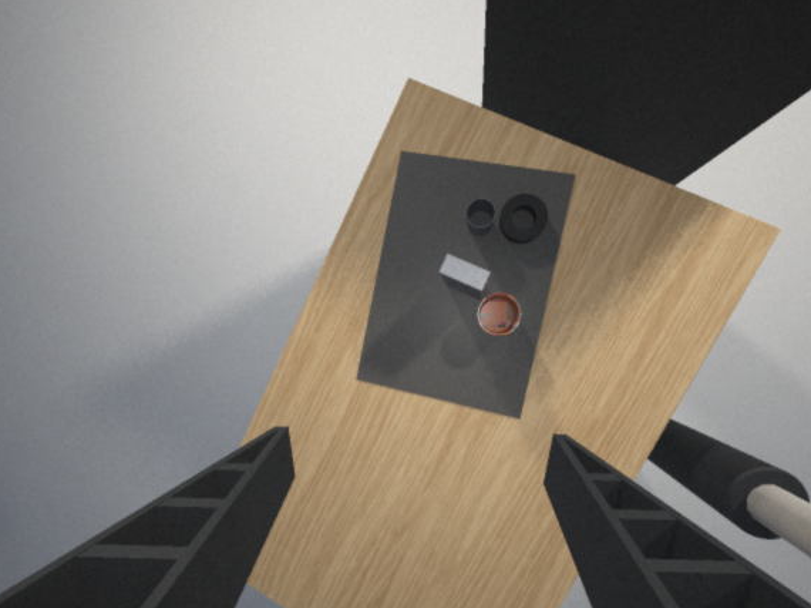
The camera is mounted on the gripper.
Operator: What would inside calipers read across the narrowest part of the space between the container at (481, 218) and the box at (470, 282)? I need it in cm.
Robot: approximately 5.6 cm
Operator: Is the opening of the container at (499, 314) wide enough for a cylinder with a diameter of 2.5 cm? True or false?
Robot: true
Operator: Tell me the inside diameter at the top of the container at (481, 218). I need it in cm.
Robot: approximately 3.5 cm
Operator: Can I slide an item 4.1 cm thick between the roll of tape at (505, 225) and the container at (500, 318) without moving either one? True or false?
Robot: true
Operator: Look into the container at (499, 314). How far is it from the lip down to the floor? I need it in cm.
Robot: approximately 4.5 cm
